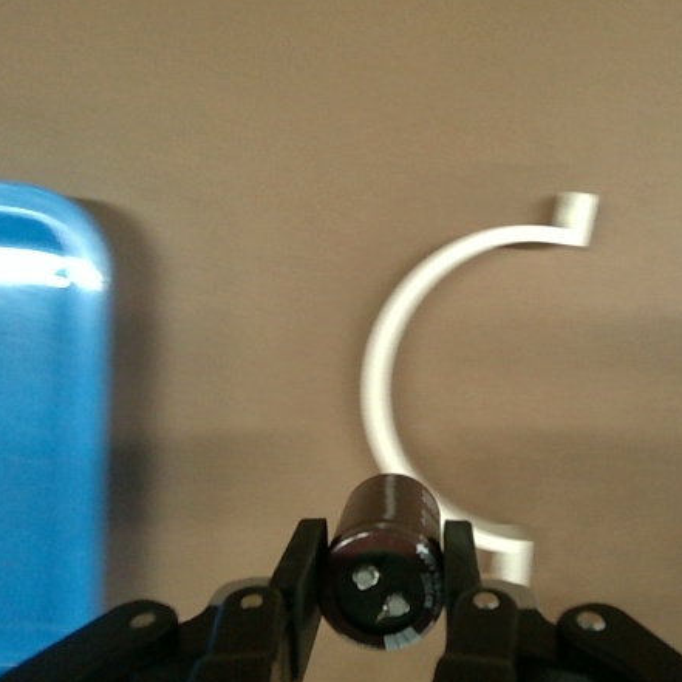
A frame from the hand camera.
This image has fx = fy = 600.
Q1. width check, the capacitor vs 1 centimetre: is it wider
a. No b. Yes
A1. b

Q2. Length of the capacitor?
a. 10.9 centimetres b. 4.7 centimetres c. 16.7 centimetres d. 7.2 centimetres
A2. b

Q3. How far is the capacitor from where the picture was taken?
a. 8.6 centimetres b. 13.9 centimetres
A3. b

